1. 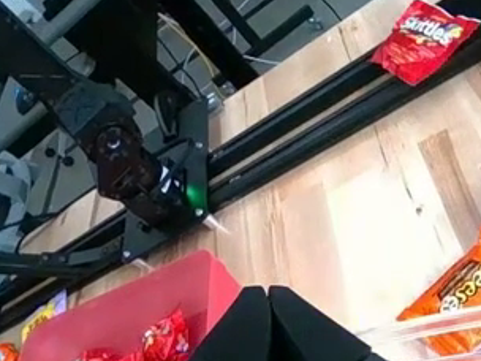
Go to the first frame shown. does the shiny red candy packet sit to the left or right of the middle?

right

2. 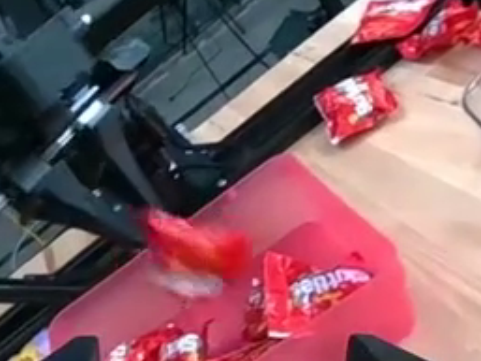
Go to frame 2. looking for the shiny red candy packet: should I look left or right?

right

